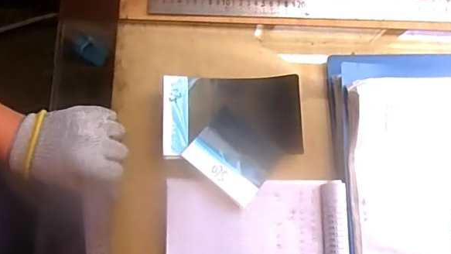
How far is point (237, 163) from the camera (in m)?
0.512
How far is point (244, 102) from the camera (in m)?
0.516
